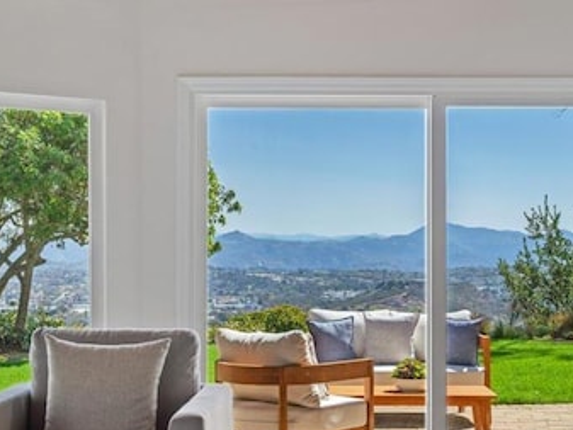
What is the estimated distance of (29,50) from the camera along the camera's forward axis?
4634 mm

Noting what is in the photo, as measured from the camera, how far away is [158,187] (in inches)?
191

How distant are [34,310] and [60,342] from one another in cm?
107

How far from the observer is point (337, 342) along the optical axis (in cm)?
498

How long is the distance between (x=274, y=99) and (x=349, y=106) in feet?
1.17

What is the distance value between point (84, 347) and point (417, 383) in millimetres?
1867

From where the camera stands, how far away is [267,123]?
502 centimetres

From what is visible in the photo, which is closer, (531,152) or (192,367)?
(192,367)

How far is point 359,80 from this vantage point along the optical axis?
4.90 metres

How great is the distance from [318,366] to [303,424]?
27 cm

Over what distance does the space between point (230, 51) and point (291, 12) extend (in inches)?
13.1

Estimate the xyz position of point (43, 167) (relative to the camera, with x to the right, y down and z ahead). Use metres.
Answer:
(-1.10, -0.21, 4.77)

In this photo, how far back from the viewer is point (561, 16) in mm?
4918

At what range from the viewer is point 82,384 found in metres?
3.58

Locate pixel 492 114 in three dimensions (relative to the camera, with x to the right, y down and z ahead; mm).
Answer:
(962, -468, 5028)

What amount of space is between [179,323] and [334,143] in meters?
1.12

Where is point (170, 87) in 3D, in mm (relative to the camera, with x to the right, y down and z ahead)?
(-529, -582, 4872)

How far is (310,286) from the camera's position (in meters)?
5.01

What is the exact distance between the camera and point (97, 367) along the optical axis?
11.8 ft

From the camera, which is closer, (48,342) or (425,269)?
(48,342)
